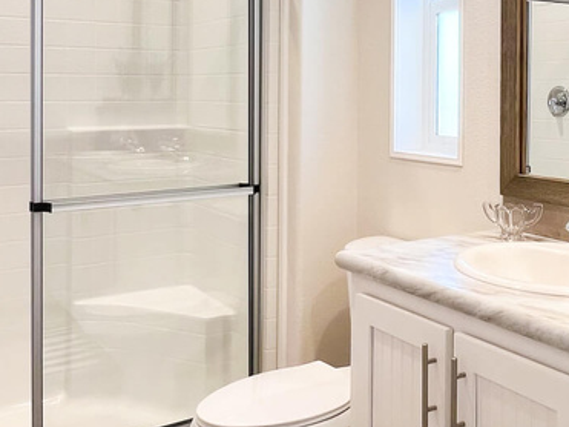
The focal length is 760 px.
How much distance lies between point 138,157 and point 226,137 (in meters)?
0.32

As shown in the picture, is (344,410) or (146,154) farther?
(146,154)

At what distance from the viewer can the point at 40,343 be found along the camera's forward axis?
9.07 feet

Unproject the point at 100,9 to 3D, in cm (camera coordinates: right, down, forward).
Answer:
(-62, -70, 267)

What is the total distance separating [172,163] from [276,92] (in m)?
0.45

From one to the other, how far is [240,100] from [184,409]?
1.14 meters

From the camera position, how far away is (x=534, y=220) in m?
2.02

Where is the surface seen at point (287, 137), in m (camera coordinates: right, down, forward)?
(0.02, -0.28, 2.82)

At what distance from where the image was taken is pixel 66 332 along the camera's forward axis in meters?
2.82

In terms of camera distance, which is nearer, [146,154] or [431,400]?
[431,400]

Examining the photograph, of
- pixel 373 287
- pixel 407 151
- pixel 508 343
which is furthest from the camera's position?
pixel 407 151

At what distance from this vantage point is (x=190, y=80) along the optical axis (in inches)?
113

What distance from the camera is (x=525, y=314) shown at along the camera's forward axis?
137 cm

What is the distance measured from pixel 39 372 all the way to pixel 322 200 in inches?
42.3

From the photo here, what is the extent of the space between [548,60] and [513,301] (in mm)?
850

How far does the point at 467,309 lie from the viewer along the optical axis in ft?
4.91

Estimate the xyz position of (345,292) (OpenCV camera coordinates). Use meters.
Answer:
(0.24, 0.29, 2.94)

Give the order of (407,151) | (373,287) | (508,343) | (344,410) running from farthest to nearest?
(407,151)
(344,410)
(373,287)
(508,343)

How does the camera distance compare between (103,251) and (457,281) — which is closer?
(457,281)

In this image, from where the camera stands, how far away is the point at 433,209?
98.2 inches

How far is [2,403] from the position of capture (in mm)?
3010

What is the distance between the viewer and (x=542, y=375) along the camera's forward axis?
135cm

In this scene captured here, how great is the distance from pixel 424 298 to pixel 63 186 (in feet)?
4.93
